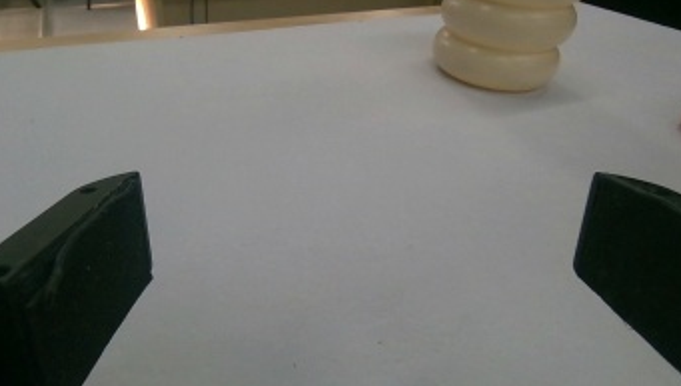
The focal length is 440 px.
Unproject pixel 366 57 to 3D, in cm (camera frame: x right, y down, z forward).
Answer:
(2.3, -12.4, 39.5)

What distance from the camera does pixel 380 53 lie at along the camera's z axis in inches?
16.05

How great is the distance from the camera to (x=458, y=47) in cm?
34.8

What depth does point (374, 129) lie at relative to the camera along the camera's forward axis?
0.950 feet

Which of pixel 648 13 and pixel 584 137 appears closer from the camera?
pixel 584 137

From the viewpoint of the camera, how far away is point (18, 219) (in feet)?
0.62

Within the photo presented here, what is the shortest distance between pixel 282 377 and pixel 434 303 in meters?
0.07

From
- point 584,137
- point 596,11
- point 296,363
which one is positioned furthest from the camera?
point 596,11

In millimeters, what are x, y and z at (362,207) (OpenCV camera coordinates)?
(11, 7, 223)

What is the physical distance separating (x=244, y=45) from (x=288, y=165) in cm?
20.1

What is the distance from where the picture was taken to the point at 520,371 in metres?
0.16

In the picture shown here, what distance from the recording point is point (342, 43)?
0.42 meters

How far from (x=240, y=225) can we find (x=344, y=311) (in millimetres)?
66

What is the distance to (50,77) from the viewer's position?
1.016 feet

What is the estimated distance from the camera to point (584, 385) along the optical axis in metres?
0.16

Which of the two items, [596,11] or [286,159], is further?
[596,11]

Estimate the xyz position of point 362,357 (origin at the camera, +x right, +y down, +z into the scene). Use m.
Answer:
(0.007, 0.058, 0.155)

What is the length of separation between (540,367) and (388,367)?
0.06m

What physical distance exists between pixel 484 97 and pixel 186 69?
24.0 centimetres

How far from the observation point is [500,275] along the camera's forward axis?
19.5 centimetres

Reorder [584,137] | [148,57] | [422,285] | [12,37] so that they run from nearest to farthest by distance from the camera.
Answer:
[422,285]
[584,137]
[148,57]
[12,37]

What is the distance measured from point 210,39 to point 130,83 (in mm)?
112

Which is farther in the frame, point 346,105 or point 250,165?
point 346,105
